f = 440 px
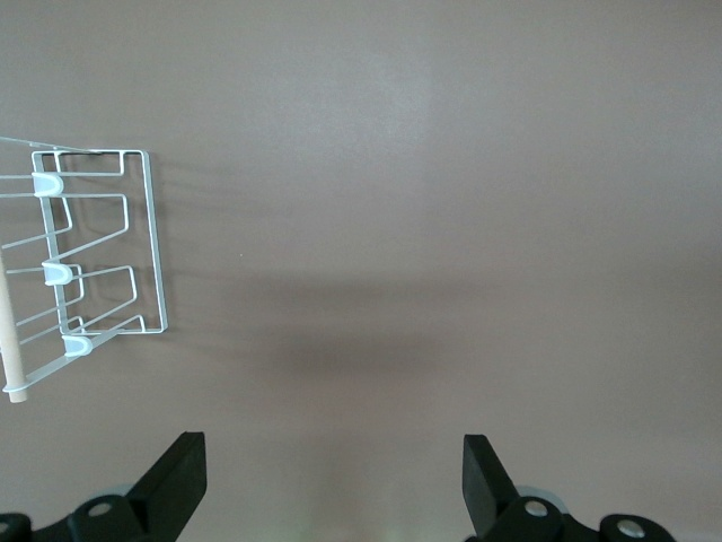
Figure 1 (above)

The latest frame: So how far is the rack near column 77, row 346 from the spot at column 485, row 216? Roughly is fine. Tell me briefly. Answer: Estimated: 46 centimeters.
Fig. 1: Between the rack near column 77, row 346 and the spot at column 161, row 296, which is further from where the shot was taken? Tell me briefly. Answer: The spot at column 161, row 296.
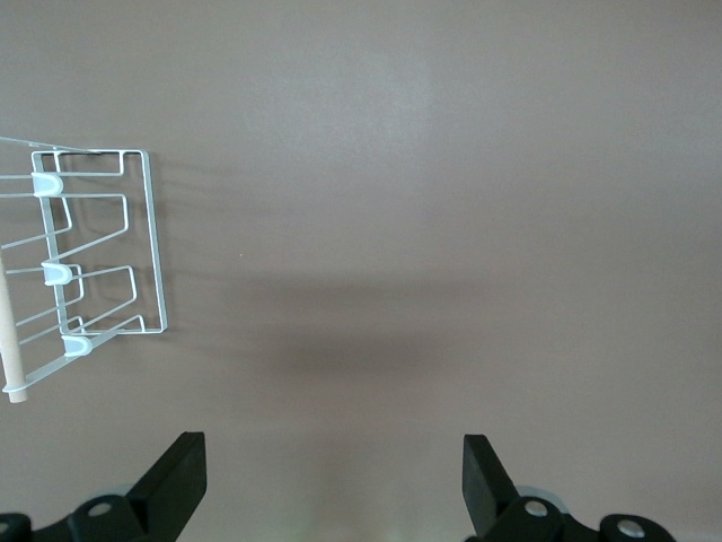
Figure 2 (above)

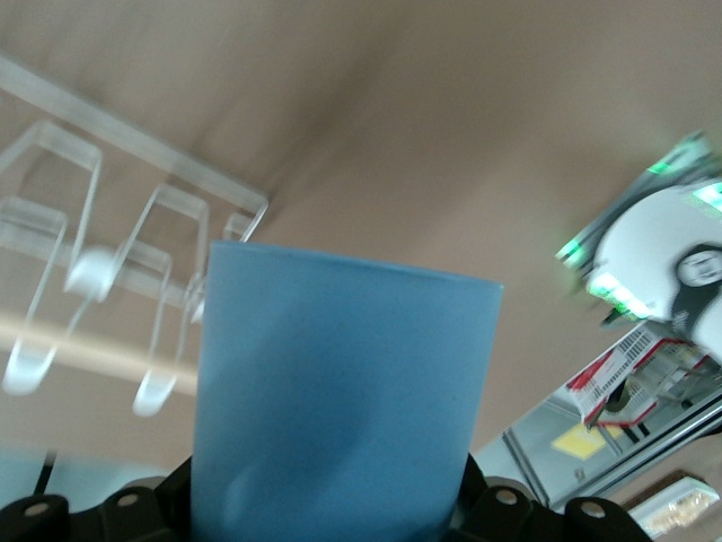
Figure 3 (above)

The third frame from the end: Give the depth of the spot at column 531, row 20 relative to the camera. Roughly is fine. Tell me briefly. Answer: 49 centimeters or so.
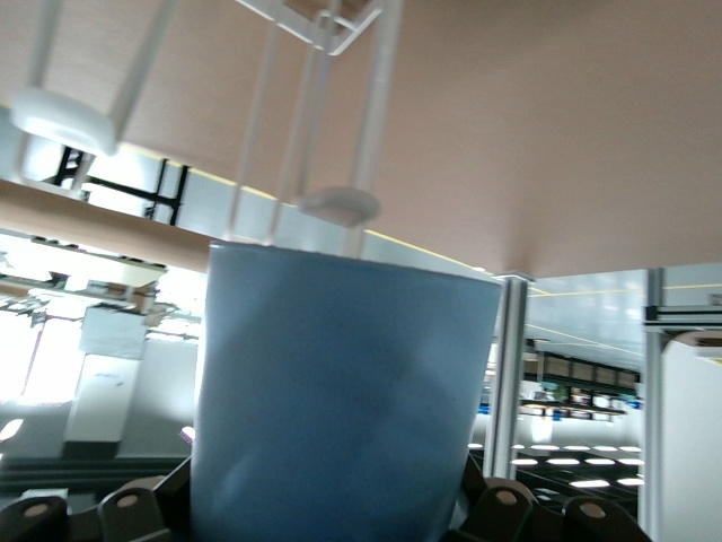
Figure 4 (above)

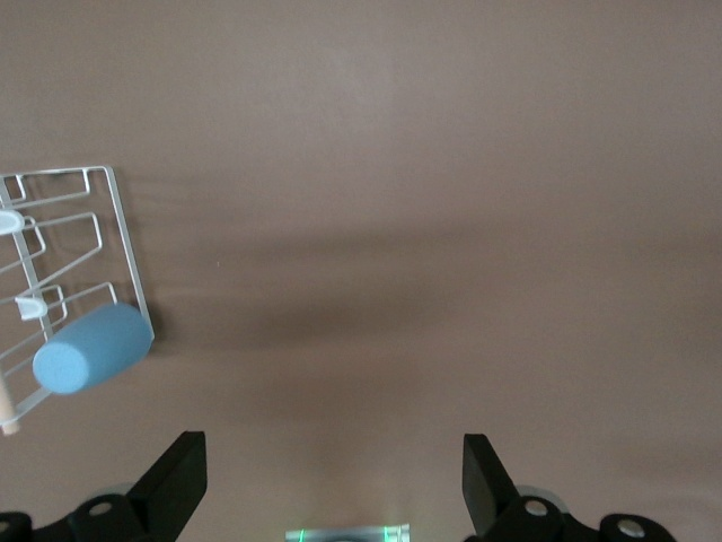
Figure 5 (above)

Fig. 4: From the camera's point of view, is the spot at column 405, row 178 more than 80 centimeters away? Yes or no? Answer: No.
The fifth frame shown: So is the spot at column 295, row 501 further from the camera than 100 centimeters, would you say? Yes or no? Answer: No.
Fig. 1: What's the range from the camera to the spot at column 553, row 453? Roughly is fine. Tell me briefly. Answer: Roughly 61 centimeters from the viewpoint.
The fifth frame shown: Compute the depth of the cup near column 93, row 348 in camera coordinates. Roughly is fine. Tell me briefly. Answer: Roughly 44 centimeters.
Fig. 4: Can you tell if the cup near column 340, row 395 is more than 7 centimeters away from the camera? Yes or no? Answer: Yes.
